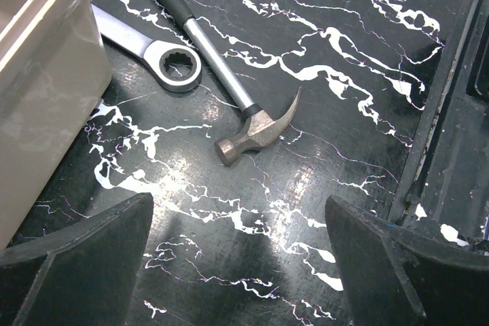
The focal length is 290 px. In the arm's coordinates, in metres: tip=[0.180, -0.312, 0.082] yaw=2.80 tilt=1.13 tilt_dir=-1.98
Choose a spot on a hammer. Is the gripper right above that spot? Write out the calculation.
Hammer: at (253, 130)
Spot straight below the gripper: (225, 212)
Offset right in the image ~ 0.017 m
Offset up in the image ~ 0.057 m
Image right, in the arm's axes = (cos(yaw), sin(yaw)) = (cos(2.80), sin(2.80)) = (-0.942, 0.335)
Image up, in the arm's axes = (-sin(yaw), cos(yaw)) = (-0.335, -0.942)
Move = offset right * image right + offset up * image up = 0.017 * (-0.942, 0.335) + 0.057 * (-0.335, -0.942) = (-0.035, -0.048) m
Goal = tip + move = (0.180, -0.312) + (-0.035, -0.048) = (0.145, -0.360) m
Distance to move = sqrt((-0.035)**2 + (-0.048)**2) = 0.059 m
Lined up (within 0.02 m)? 0.059 >= 0.02, so no
